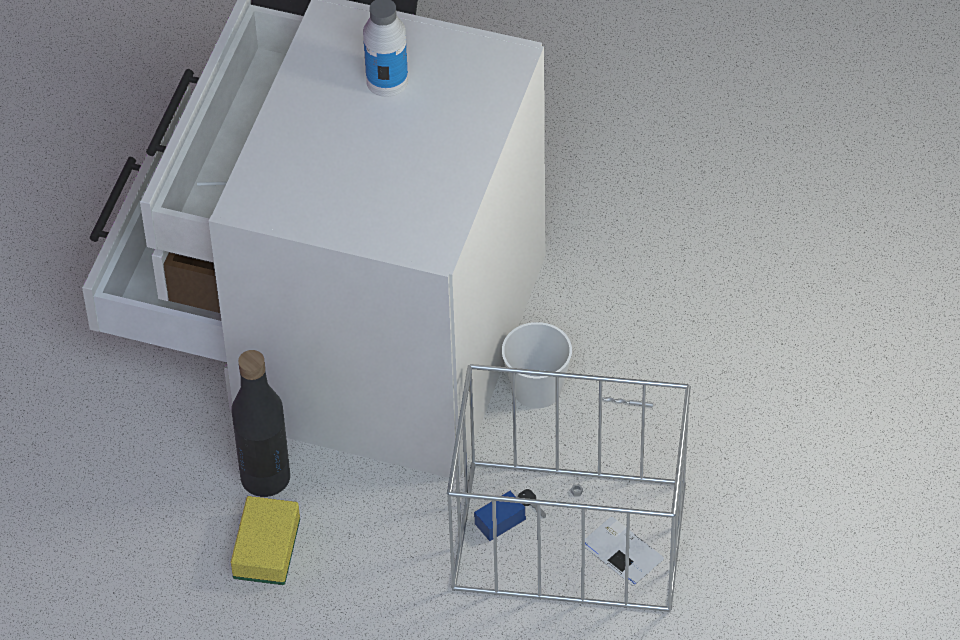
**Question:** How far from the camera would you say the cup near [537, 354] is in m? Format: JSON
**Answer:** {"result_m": 4.13}

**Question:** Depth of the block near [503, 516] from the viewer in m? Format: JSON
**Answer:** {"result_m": 3.99}

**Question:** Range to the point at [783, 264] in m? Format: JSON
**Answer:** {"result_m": 4.24}

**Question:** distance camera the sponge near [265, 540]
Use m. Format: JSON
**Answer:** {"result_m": 3.96}

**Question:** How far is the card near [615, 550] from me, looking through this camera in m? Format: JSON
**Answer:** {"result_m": 3.99}

